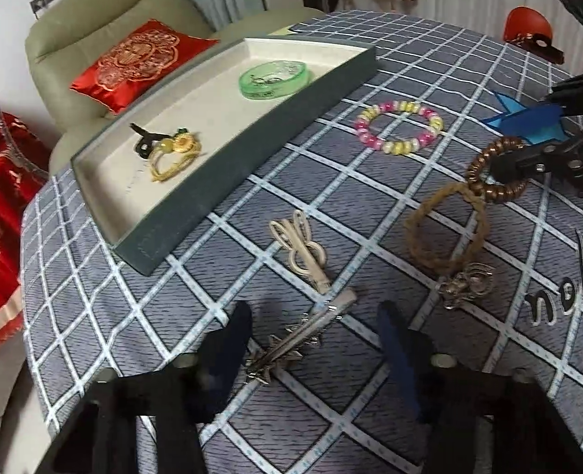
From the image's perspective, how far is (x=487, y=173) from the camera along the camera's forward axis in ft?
0.502

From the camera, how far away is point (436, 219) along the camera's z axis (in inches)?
5.66

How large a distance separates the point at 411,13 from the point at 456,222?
240.0cm

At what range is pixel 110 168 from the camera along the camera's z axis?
253mm

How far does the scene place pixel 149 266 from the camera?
0.161m

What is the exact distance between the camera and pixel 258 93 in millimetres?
247

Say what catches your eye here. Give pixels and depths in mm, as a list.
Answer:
- spiky silver hair clip [297,344]: 122 mm
- black clip [144,140]: 226 mm
- cream bow clip [300,245]: 151 mm
- red cushion [137,62]: 655 mm

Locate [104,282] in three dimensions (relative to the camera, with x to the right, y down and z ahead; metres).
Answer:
(-0.137, 0.033, 0.170)

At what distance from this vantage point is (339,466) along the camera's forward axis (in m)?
0.088

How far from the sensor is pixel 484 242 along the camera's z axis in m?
0.129

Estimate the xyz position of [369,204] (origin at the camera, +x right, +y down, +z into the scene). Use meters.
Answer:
(0.045, -0.019, 0.159)

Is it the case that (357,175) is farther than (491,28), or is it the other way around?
(491,28)

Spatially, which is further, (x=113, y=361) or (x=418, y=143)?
(x=418, y=143)

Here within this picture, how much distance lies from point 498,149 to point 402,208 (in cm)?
8.8

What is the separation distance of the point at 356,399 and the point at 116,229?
0.197 m

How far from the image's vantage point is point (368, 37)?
1.104 ft

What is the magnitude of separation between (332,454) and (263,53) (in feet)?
1.398

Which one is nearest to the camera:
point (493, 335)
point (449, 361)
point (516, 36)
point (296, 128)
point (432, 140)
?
point (449, 361)
